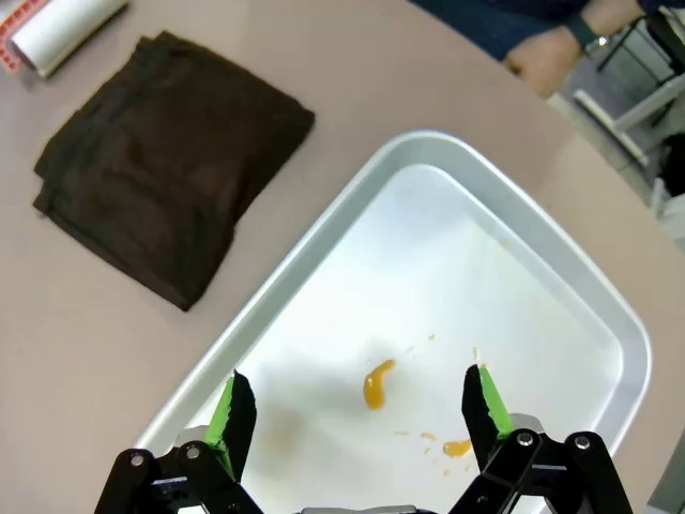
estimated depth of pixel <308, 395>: 23.6 centimeters
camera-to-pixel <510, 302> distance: 26.7 centimeters
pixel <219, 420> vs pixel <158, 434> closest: pixel <219, 420>
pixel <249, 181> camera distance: 24.9 centimeters
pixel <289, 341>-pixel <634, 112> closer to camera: pixel <289, 341>
